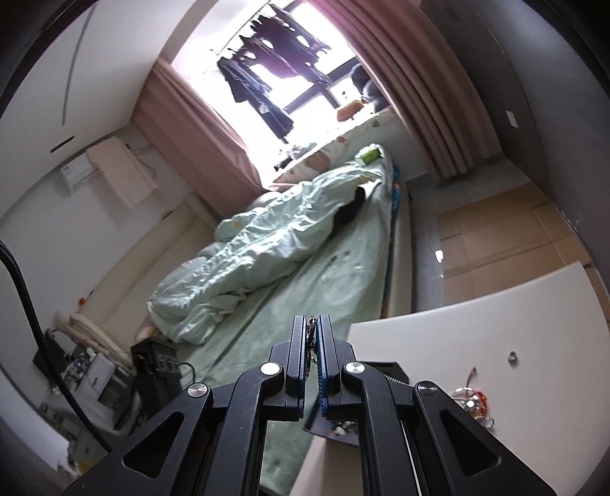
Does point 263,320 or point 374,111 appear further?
point 374,111

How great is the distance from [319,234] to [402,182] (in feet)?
3.11

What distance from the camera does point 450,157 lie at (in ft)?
3.95

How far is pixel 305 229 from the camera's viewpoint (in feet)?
2.61

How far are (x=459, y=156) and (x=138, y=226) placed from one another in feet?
9.07

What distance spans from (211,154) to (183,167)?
47.2 centimetres

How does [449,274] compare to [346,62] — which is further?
[346,62]

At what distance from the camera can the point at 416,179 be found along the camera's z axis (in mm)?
1522

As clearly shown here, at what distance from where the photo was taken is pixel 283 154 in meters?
2.41

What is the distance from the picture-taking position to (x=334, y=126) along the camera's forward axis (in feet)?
6.59

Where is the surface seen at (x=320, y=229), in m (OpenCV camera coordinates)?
(0.043, -0.112, 0.783)

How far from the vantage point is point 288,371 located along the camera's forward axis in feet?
0.26

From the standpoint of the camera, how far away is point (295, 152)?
2.03 m

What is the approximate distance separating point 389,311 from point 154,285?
2.01 metres

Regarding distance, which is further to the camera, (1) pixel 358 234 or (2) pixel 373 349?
(1) pixel 358 234

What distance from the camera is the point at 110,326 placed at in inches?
54.82

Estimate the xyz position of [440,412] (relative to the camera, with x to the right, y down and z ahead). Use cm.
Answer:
(3.9, 4.4, 5.0)

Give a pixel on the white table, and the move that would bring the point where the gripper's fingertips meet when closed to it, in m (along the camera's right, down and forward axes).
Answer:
[457,324], offset (0.216, 0.052, 0.154)
